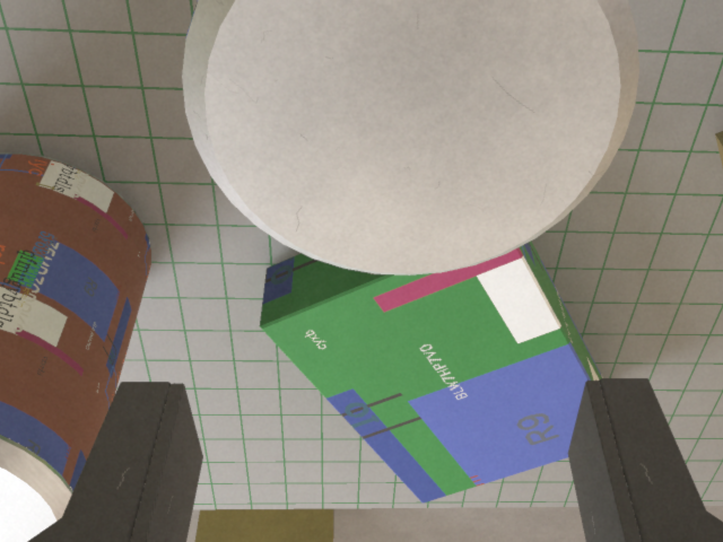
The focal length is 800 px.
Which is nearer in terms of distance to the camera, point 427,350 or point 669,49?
point 669,49

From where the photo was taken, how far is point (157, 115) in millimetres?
253

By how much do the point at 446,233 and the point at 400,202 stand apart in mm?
11

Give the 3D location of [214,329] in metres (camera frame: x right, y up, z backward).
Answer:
(-0.058, -0.023, -0.318)

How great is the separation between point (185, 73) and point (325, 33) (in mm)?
24

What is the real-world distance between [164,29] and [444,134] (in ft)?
0.44

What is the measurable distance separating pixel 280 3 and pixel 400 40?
0.060 feet

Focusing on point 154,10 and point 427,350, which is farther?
point 427,350

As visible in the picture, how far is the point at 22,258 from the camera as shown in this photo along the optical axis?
22.5 cm

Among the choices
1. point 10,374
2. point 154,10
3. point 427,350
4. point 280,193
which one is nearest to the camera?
point 280,193

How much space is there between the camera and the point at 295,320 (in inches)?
10.63

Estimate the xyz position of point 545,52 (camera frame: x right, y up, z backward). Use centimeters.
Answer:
(2.8, 3.3, -12.0)

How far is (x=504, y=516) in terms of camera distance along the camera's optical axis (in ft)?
5.59

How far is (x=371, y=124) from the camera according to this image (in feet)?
0.42

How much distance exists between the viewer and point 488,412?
30.5 centimetres

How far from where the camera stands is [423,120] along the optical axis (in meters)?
0.13

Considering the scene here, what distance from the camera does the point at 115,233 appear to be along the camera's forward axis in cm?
25.8
